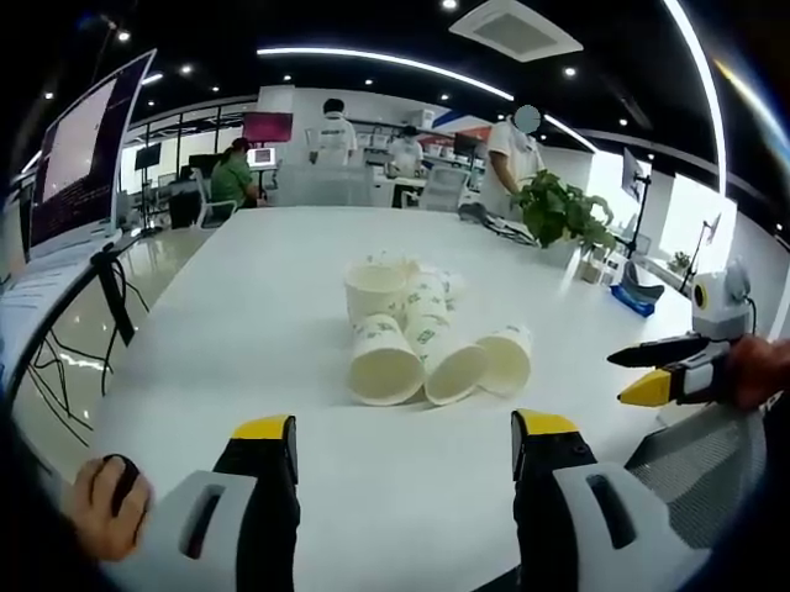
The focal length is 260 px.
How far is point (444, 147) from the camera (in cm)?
509.7
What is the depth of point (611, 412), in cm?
24.3
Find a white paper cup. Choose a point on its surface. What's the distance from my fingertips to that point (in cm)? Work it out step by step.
Where the fingertips would meet: at (396, 397), depth ≈ 12.4 cm
White paper cup: at (374, 286), depth ≈ 29.1 cm
Forward = object depth − fingertip depth = 29.1 − 12.4 = 16.7 cm
Right of the fingertips ≈ -2.7 cm
Down from the fingertips ≈ -6.1 cm
Distance = √(forward² + right² + down²) = √(16.7² + (-2.7)² + (-6.1)²) = 18.0 cm
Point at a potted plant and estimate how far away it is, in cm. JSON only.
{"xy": [561, 221], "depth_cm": 69.6}
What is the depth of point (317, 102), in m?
3.80
